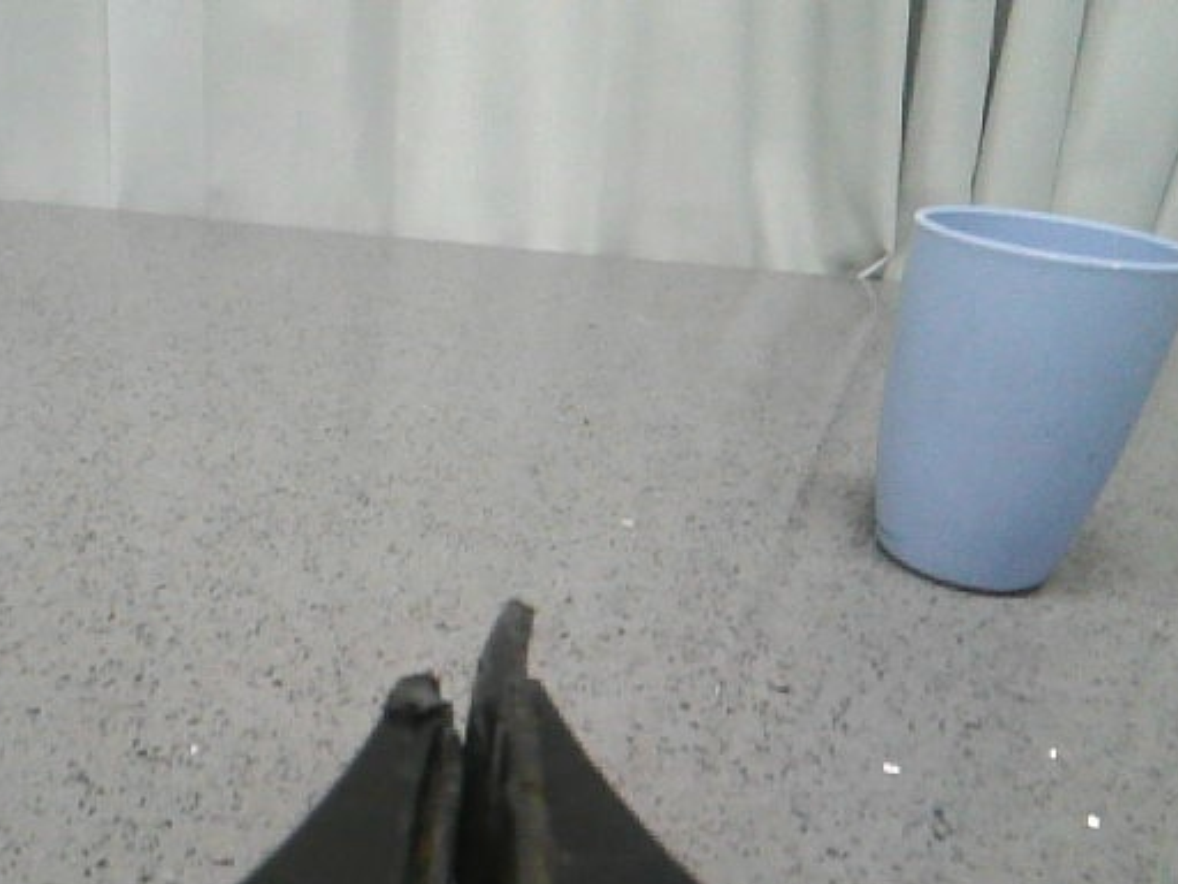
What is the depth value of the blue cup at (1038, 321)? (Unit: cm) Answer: The blue cup at (1038, 321) sits about 31.0 centimetres away.
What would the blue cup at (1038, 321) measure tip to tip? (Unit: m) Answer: Around 0.123 metres, longest side.
